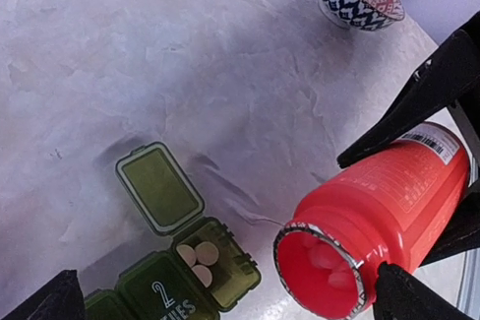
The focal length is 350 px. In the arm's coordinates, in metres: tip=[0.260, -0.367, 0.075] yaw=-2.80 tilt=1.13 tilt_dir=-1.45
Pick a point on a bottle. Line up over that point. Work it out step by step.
Bottle: pixel (384, 211)
Going straight down, the gripper lands at: (183, 303)
Gap right in the image ≈ 0.045 m
Gap up in the image ≈ 0.021 m
Image right, in the arm's axes = (cos(yaw), sin(yaw)) = (cos(-2.80), sin(-2.80)) = (-0.942, -0.335)
Image up, in the arm's axes = (-sin(yaw), cos(yaw)) = (0.335, -0.942)
Move = gap right × image right + gap up × image up = 0.045 × (-0.942, -0.335) + 0.021 × (0.335, -0.942) = (-0.035, -0.035) m
Target = tip + move = (0.260, -0.367) + (-0.035, -0.035) = (0.225, -0.402) m
Distance to move = √((-0.035)² + (-0.035)²) = 0.049 m
Lined up before moving (within 0.02 m)? 0.049 ≥ 0.02, so no
